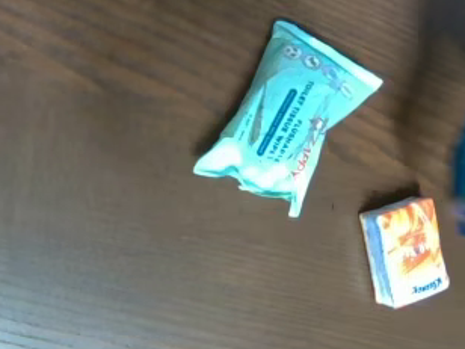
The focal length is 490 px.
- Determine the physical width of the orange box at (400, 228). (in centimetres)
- Just about 5.4 centimetres.
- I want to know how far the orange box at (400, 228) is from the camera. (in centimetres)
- Maybe 36.2 centimetres.
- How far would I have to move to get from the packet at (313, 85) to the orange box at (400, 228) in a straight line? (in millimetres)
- It's about 125 millimetres.
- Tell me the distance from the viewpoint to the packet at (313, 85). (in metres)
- Depth: 0.326 metres.
